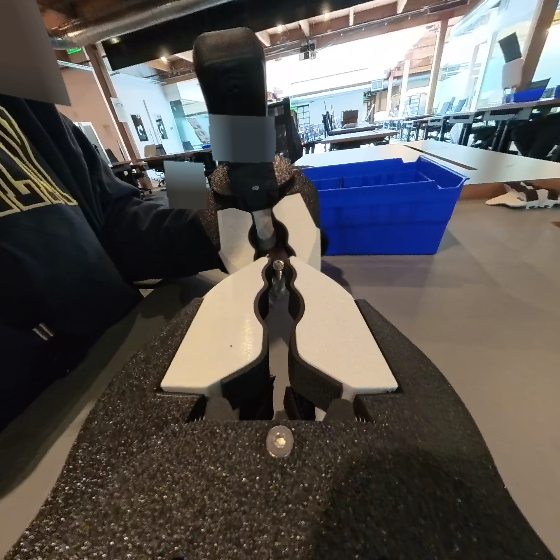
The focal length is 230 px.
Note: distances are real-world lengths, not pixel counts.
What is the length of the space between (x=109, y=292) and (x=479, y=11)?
25.501 ft

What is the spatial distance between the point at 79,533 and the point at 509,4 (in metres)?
7.369

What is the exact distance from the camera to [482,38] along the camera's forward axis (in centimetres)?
446.9

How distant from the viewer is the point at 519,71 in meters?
2.318

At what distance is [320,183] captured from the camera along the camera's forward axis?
495 mm

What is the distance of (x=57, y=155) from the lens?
0.810 ft

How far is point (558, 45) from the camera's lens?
374.1cm

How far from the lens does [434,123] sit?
442.7 centimetres

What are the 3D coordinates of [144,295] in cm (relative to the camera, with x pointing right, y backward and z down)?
(-20.0, -34.7, 2.3)

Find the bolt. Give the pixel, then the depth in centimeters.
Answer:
(278, 278), 14.3 centimeters

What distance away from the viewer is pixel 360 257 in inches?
13.91

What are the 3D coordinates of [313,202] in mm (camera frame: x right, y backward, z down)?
(26, -186, -62)

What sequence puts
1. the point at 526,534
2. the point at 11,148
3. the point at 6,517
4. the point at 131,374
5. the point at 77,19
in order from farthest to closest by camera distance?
the point at 77,19
the point at 11,148
the point at 6,517
the point at 131,374
the point at 526,534

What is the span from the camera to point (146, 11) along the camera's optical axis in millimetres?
3656

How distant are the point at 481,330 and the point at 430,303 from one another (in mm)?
48

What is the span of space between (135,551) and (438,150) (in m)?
1.308

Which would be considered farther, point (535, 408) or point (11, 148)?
point (11, 148)

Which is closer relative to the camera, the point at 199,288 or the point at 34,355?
the point at 34,355
